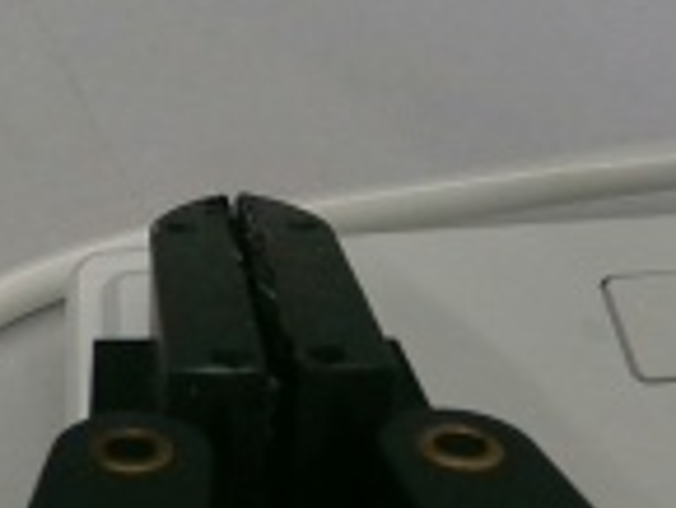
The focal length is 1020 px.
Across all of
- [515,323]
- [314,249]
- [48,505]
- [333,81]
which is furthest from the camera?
[333,81]

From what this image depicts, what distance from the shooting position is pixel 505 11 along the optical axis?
0.187 metres

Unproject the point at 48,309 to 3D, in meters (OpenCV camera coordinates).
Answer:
(-0.042, 0.008, 0.144)

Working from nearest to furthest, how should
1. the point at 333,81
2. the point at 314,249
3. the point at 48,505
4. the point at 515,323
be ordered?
the point at 48,505 < the point at 314,249 < the point at 515,323 < the point at 333,81

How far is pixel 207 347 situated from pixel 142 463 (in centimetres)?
1.3

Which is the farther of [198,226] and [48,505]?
[198,226]

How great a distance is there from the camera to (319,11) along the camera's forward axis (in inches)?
7.23

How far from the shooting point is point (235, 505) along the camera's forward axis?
78 millimetres

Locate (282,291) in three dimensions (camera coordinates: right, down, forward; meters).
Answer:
(-0.005, 0.003, 0.086)

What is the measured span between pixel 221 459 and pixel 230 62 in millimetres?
109

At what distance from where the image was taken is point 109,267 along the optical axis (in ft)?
0.332

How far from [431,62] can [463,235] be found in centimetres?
5.9

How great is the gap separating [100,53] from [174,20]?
15 mm

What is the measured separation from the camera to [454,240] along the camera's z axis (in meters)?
0.127

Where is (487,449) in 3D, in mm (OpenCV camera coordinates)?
(10, 14, 74)

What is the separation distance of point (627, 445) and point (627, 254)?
2.5 centimetres

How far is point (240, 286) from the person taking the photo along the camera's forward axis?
0.290 feet

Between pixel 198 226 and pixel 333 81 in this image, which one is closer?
pixel 198 226

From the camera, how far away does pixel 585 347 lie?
12.0cm

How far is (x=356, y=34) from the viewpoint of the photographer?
18.1 cm

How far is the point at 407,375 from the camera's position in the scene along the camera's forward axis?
3.32 inches

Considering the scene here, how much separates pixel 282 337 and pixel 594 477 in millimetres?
46
